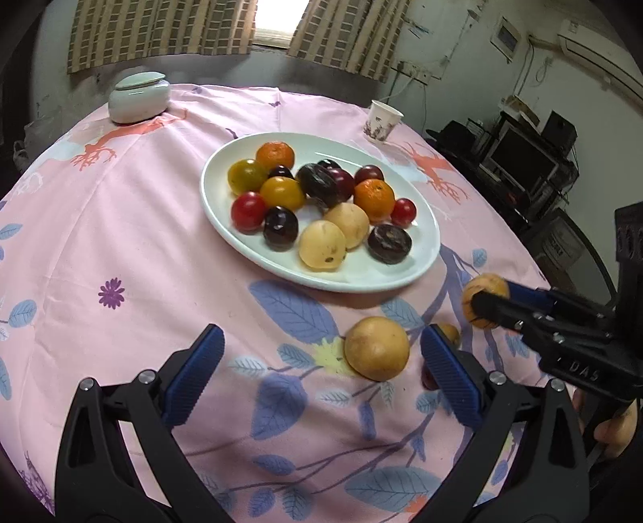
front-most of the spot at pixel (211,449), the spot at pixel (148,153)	the spot at pixel (211,449)
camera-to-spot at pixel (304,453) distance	10.8cm
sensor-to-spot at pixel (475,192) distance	44.3cm
